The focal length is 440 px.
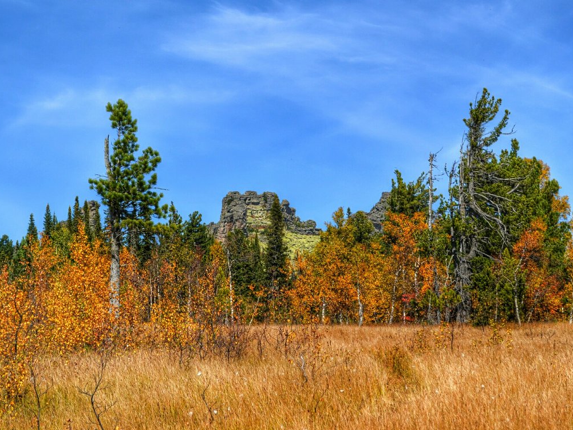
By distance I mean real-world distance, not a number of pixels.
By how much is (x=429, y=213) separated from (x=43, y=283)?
2239cm

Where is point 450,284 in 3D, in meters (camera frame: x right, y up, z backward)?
(8.26, -3.49, -22.02)

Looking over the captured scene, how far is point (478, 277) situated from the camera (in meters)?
21.9

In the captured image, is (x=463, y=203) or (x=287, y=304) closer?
(x=463, y=203)

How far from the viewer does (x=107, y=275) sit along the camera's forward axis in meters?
26.6

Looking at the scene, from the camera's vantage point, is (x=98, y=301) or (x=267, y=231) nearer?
(x=98, y=301)

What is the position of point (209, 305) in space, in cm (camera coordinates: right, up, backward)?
(-198, -234, -1126)

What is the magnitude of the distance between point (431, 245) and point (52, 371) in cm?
1822

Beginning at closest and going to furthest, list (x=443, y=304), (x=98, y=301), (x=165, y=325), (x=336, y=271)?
(x=165, y=325)
(x=98, y=301)
(x=443, y=304)
(x=336, y=271)

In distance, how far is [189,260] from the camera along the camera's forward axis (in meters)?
37.0

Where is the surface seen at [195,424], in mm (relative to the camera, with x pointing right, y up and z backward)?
(-1157, -2662, -5532)

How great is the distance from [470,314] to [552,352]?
13.6 metres

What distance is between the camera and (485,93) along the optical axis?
22.7 m

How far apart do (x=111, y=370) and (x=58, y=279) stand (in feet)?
91.0

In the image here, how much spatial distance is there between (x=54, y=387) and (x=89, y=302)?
30.9 feet

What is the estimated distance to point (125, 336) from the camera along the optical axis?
40.9 ft

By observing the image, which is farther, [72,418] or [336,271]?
[336,271]

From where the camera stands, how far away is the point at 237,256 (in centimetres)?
5123

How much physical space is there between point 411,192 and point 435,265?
17037mm

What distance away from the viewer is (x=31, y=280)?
13.9 metres

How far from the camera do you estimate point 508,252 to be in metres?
21.7

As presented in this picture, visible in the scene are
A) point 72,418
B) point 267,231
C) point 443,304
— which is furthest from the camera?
point 267,231

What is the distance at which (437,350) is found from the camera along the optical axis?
10570 mm
